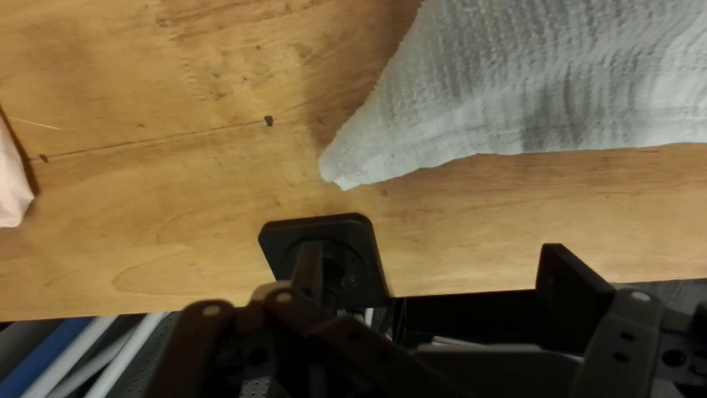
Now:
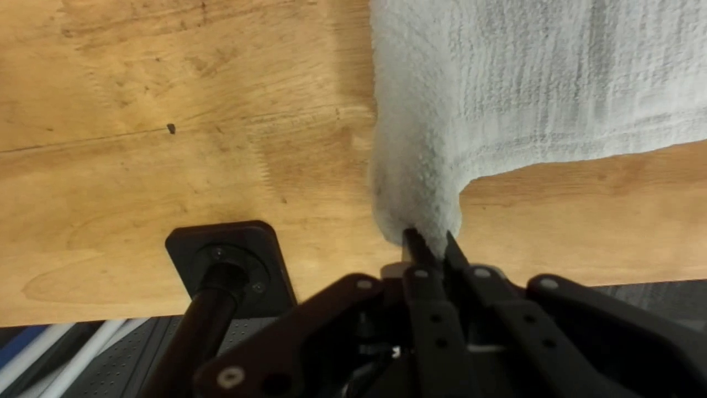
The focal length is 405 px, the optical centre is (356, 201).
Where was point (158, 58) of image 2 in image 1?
[258, 46]
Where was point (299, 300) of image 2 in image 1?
[392, 293]
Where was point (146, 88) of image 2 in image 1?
[243, 79]
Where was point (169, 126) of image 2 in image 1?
[266, 118]
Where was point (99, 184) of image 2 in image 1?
[190, 180]
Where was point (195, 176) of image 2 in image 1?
[291, 169]
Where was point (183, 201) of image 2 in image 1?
[277, 195]
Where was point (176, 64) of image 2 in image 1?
[278, 51]
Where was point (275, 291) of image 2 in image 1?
[370, 284]
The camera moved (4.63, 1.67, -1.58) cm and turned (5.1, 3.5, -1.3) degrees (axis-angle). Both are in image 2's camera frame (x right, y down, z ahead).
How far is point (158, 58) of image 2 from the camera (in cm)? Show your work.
Same point in image 1: (258, 46)
Lens distortion: small
Without the rotation = (258, 46) rotated by (-5.1, -3.5, 1.3) degrees = (238, 82)
Disparity in x = 238 - 158 = 80 px
Pixels from centre = 238 - 356 = -118 px
Depth = (focal length * move right - pixels from centre * move ahead) / disparity = (405 * 4.63 - (-118) * (-1.58)) / 80 = (1875.15 - 186.44) / 80 = 1688.71 / 80 = 21.1 cm
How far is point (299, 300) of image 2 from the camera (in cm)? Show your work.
Same point in image 1: (392, 293)
Lens distortion: small
Without the rotation = (392, 293) rotated by (-5.1, -3.5, 1.3) degrees = (365, 332)
Disparity in x = 365 - 299 = 66 px
Pixels from centre = 365 - 356 = 9 px
Depth = (focal length * move right - pixels from centre * move ahead) / disparity = (405 * 4.63 - 9 * (-1.58)) / 66 = (1875.15 - (-14.22)) / 66 = 1889.37 / 66 = 28.6 cm
